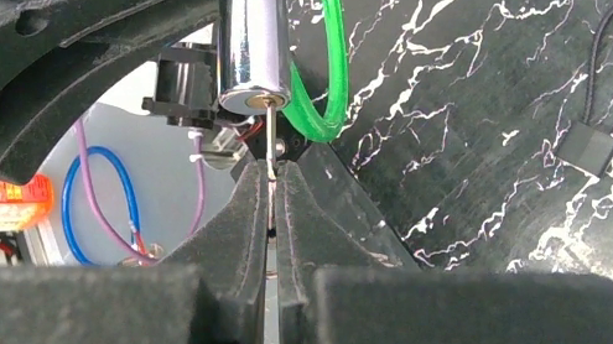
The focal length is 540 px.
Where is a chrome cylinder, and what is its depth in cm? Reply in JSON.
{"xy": [252, 38], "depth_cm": 15.2}
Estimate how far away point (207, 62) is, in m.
0.516
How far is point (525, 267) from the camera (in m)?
0.414
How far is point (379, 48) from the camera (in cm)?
52.2
